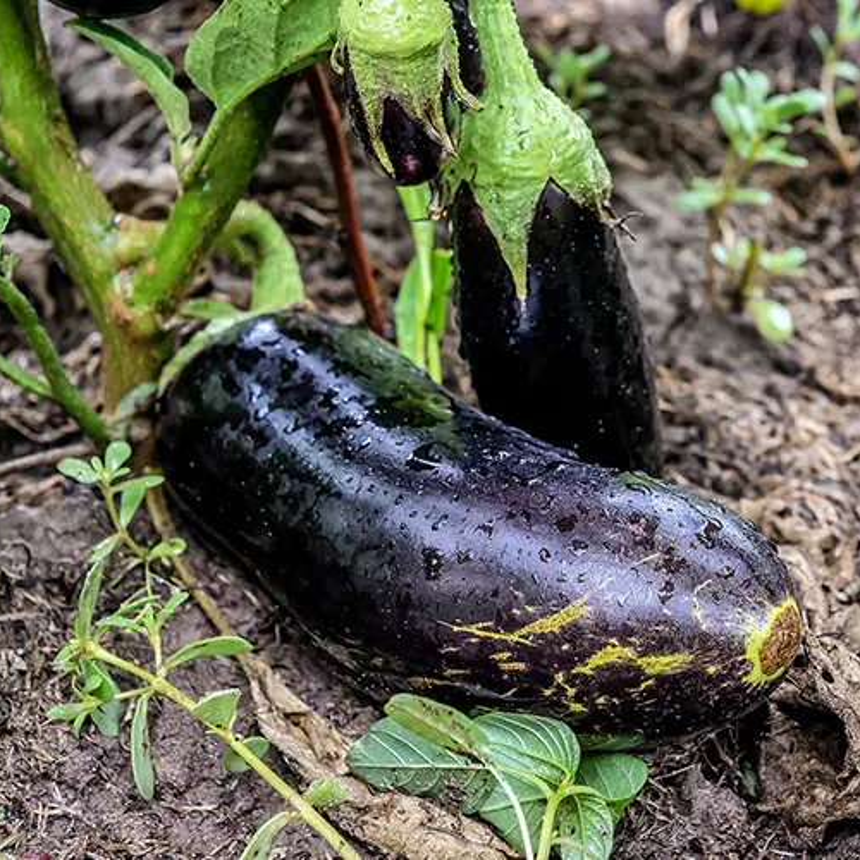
**How far would I have to move to get from the green leaf at (148, 78) to the green stem at (207, 196) in a straight line? Report lengths in centimeters.**
4.4 cm

**depth of the brown branch at (346, 198)
Report lengths in centimeters.**
63.9 cm

**What's the camera's distance to the green leaf at (148, 78)? Report lengths in centimeters.**
55.6 cm

**Compute the depth of the large purple eggplant at (466, 540) in camera coordinates. Report lengths in centimeters.**
51.5 cm

**What's the range from the camera to the small seedling at (728, 190)? Report lengths in centimeters.**
71.1 cm

**How far does the camera sit from point (509, 699)? Report lengths in centimeters.**
51.0 cm

